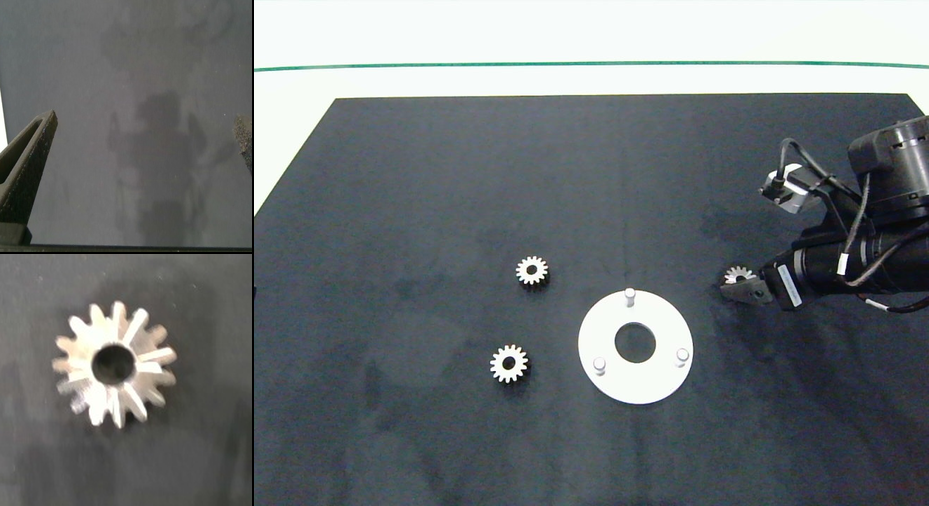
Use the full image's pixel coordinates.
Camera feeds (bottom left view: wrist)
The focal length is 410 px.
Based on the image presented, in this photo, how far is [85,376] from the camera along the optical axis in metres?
0.143

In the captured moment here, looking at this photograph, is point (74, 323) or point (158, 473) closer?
point (74, 323)

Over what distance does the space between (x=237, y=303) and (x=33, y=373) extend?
3.37 inches

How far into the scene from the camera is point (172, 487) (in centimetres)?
17.3

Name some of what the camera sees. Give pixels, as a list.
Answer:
- gear (113,364)

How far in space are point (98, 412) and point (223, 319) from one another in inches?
2.41

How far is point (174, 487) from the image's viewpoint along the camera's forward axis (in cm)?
17.3

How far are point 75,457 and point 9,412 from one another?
34 millimetres

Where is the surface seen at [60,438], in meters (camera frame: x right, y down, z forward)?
(-0.028, 0.025, 0.171)

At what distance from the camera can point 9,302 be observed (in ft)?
0.535

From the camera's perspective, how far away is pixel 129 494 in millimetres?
174

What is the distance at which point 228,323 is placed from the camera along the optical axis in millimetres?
162

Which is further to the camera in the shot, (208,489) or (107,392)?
(208,489)

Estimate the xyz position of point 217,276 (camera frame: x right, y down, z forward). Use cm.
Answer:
(3.4, -3.9, 16.0)

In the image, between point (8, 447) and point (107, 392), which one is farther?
point (8, 447)

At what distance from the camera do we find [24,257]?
16.0cm

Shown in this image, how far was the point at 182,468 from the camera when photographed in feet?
0.564

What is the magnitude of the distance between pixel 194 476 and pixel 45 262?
0.350 ft
